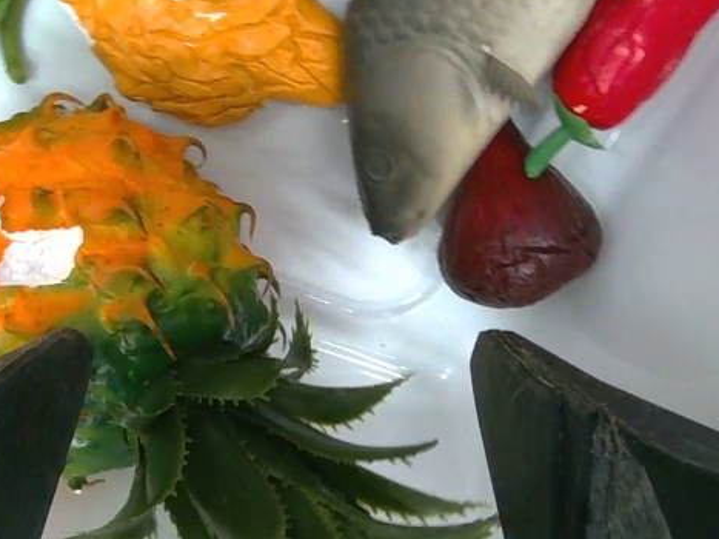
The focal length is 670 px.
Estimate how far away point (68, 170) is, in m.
0.159
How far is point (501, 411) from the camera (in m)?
0.127
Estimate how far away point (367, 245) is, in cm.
25.2
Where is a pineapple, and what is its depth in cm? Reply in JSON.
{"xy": [74, 231], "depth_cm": 15.3}
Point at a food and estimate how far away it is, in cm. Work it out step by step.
Location: (210, 28)
Endpoints: (86, 31), (329, 11)
Apparent size = sqrt((329 - 86)^2 + (31 - 11)^2) = 244 px
Actual size ≈ 7.2 cm
Depth = focal length * actual size / apparent size = 670 * 7.2 / 244 = 19.8 cm
